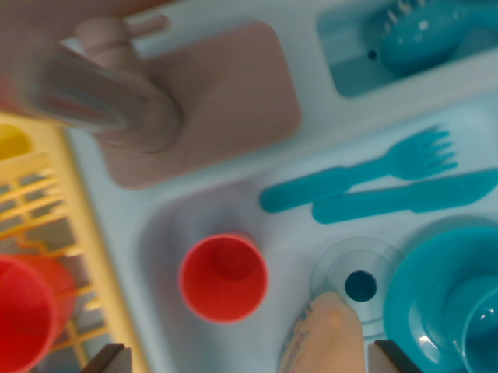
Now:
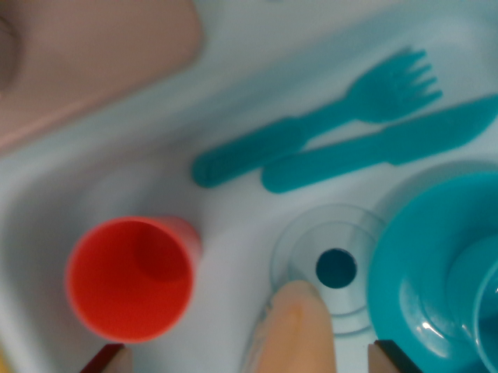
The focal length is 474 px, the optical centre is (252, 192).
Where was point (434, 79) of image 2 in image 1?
[453, 153]
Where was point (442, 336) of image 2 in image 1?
[436, 347]
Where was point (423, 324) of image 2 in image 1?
[423, 337]
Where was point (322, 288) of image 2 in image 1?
[348, 300]
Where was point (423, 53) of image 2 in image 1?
[447, 133]
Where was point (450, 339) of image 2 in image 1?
[442, 350]
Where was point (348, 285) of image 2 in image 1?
[368, 300]
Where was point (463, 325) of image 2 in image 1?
[454, 341]
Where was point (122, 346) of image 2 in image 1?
on the gripper
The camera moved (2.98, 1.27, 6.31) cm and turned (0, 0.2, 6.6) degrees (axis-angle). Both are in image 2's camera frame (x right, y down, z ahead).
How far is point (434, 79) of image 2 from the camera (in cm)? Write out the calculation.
Match in image 1: (453, 153)
Lens distortion: small
With the camera's turn undone = (453, 153) rotated by (0, -0.2, -6.6) degrees = (445, 130)
Shift in y = 130 - 79 = 51 px
Pixels from centre = 130 - 192 = -62 px
Depth = (focal length · move down - pixels from centre · move ahead) / shift = (474 · 1.27 - (-62) · 6.31) / 51 = (601.98 - (-391.22)) / 51 = 993.2 / 51 = 19.5 cm
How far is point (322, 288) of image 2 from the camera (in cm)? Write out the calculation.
Match in image 1: (348, 300)
Lens distortion: small
With the camera's turn undone = (348, 300) rotated by (0, -0.2, -6.6) degrees = (358, 288)
Shift in x = 358 - 322 = 36 px
Pixels from centre = 358 - 252 = 106 px
Depth = (focal length · move right - pixels from centre · move ahead) / shift = (474 · 2.98 - 106 · 6.31) / 36 = (1412.52 - 668.86) / 36 = 743.66 / 36 = 20.7 cm
